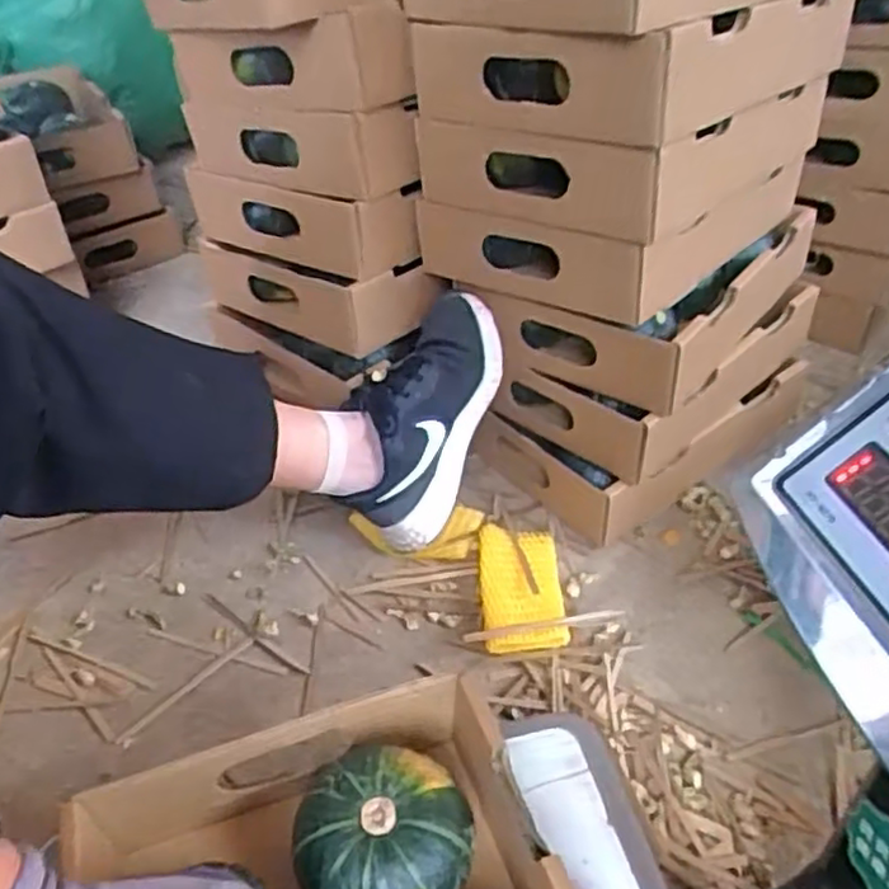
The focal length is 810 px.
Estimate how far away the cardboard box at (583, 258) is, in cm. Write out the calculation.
Opposite edges: (419, 243), (792, 212)
True size: about 33.6 cm
Apparent size = sqrt((792 - 419)^2 + (243 - 212)^2) = 374 px
Depth = focal length * true size / apparent size = 810 * 33.6 / 374 = 72.8 cm
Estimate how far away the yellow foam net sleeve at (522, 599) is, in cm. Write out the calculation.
Opposite edges: (491, 523), (507, 654)
True size: about 11.2 cm
Apparent size = sqrt((507 - 491)^2 + (654 - 523)^2) = 132 px
Depth = focal length * true size / apparent size = 810 * 11.2 / 132 = 68.7 cm
